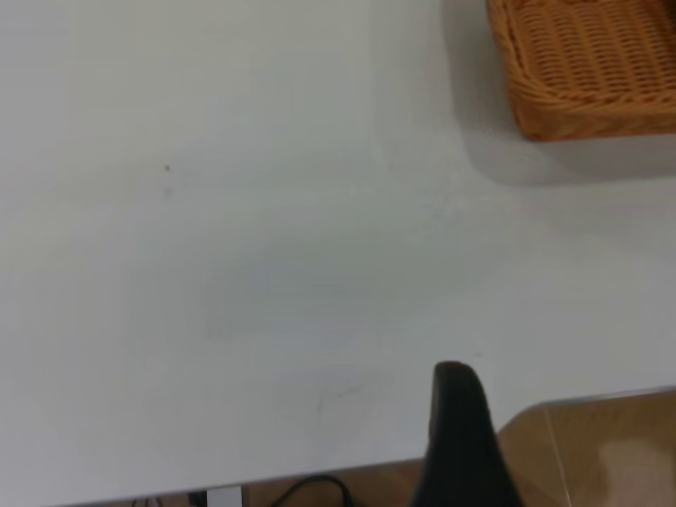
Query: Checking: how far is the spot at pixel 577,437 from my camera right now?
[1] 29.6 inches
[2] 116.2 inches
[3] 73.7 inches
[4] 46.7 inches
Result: 4
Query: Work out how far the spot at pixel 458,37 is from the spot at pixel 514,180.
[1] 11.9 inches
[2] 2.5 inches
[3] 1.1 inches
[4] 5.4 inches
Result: 4
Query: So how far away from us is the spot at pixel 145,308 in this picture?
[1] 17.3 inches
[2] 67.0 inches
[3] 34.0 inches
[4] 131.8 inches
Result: 1
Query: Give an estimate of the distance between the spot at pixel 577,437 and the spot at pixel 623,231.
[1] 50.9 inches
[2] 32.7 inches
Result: 2
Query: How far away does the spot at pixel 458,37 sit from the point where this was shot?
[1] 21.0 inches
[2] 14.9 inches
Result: 1
